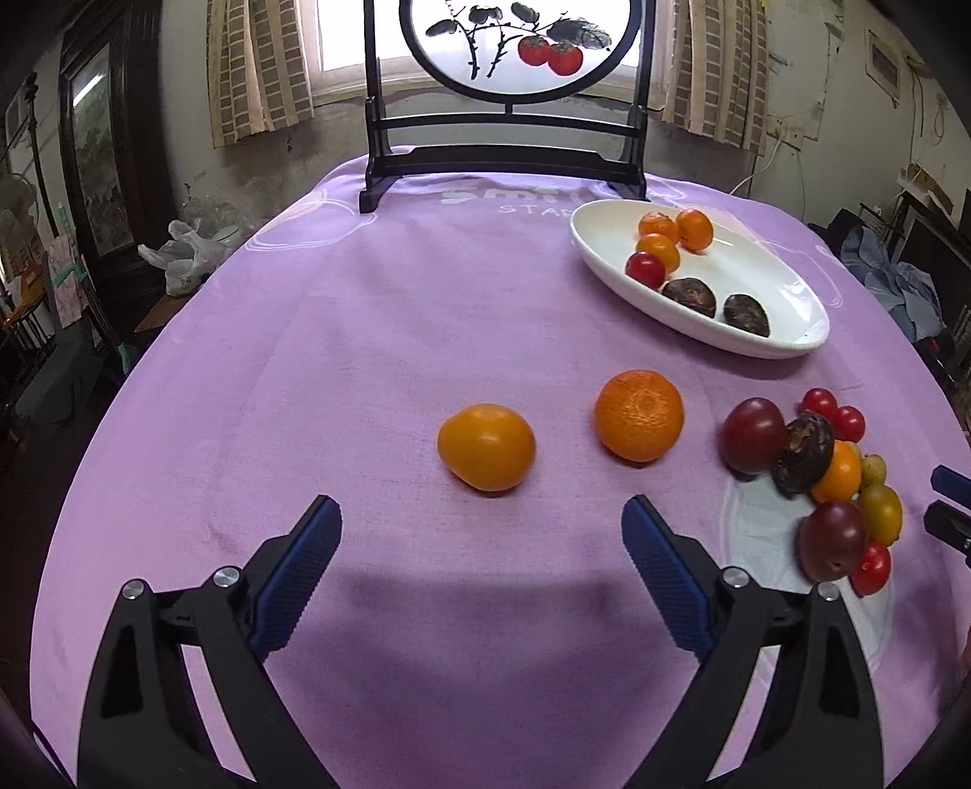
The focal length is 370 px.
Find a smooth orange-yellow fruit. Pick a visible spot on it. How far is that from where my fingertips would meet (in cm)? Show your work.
Where the fingertips would meet: at (479, 497), depth ≈ 13.1 cm
Smooth orange-yellow fruit: at (486, 446), depth ≈ 14.3 cm
Ahead = object depth − fingertip depth = 14.3 − 13.1 = 1.2 cm
Right of the fingertips ≈ 0.3 cm
Down from the fingertips ≈ -1.7 cm
Total distance = √(ahead² + right² + down²) = √(1.2² + 0.3² + (-1.7)²) = 2.1 cm
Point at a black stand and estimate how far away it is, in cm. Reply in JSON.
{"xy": [504, 164], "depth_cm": 41.6}
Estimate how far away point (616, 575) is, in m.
0.133
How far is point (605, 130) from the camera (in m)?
0.364
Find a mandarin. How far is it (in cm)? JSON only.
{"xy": [639, 415], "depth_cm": 15.5}
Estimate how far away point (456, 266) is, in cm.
28.4
